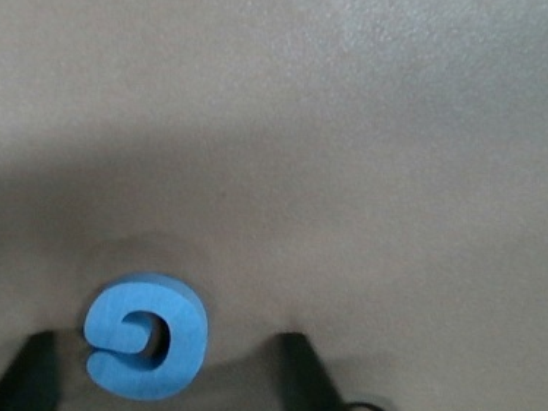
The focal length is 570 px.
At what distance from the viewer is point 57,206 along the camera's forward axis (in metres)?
0.143

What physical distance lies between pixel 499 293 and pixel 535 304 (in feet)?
0.033

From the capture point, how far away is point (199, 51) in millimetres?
140

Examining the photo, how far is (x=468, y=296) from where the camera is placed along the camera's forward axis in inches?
6.19

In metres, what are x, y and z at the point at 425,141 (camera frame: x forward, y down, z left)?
(0.149, -0.017, -0.038)

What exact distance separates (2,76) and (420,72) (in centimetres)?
10.7

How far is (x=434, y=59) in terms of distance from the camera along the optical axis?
14.5cm

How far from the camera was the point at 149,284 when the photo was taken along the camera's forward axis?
0.470ft

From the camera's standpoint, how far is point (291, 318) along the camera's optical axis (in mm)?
154

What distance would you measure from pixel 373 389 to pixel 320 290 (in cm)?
3.1

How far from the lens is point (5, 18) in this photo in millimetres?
133

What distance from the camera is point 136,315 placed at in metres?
0.148

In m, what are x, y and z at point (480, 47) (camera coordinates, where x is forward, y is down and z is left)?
(0.146, -0.040, -0.052)

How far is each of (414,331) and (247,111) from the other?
73 millimetres

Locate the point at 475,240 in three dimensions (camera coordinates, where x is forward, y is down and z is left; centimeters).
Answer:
(15.5, 0.9, -5.2)

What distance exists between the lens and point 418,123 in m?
0.148

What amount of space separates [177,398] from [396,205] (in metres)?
0.078

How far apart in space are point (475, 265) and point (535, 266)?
0.051ft
